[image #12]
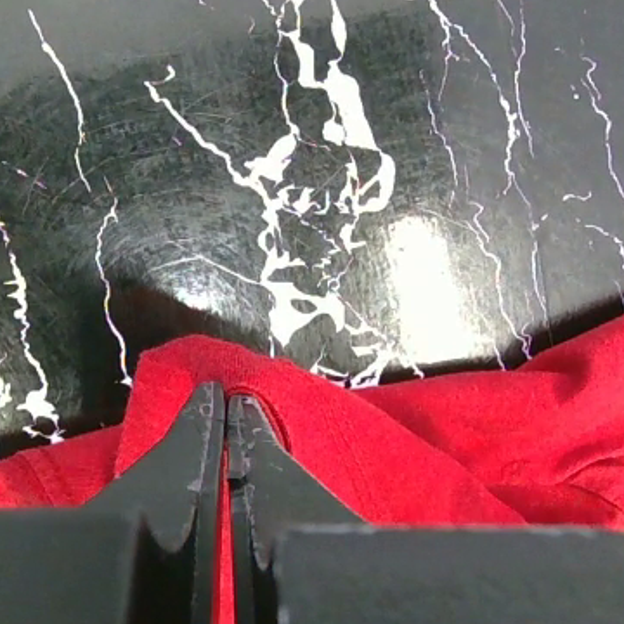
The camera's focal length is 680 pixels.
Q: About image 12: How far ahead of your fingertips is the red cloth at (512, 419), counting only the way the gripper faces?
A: 46 mm
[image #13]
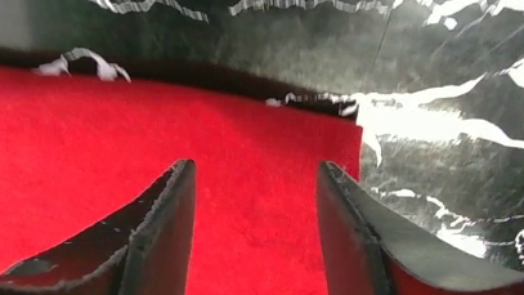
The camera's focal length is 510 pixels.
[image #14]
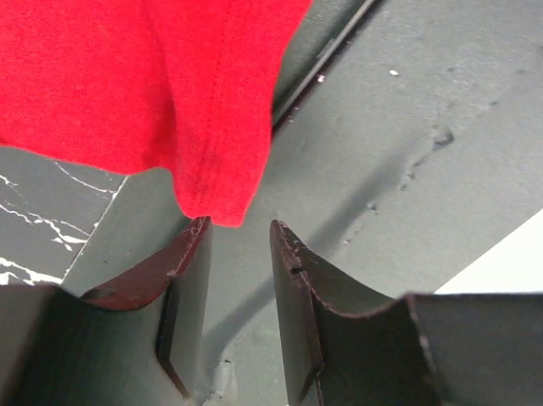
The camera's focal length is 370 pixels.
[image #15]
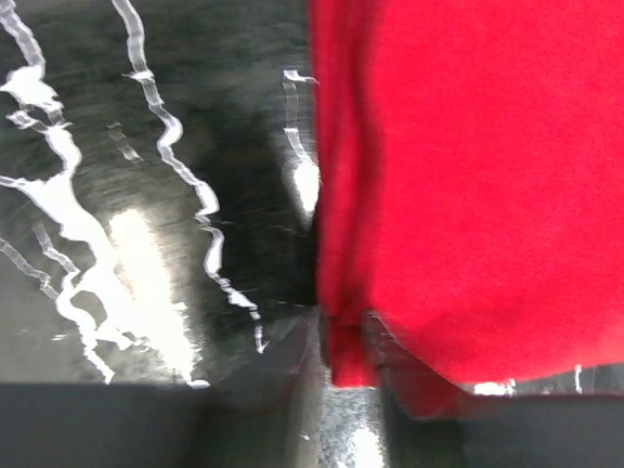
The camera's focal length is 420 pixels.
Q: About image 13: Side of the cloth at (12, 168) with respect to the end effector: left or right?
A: Left
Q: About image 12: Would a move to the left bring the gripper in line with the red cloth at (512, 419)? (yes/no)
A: No
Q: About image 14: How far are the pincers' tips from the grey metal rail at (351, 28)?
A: 90 mm
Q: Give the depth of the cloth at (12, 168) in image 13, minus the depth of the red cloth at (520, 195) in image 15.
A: 60 mm
